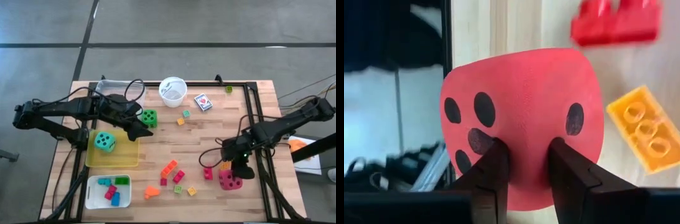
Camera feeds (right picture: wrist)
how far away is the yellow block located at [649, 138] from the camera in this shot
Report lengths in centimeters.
16.3cm, roughly.
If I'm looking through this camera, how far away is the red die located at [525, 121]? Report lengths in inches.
3.6in.
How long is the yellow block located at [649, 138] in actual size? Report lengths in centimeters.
Somewhere around 6.4cm.
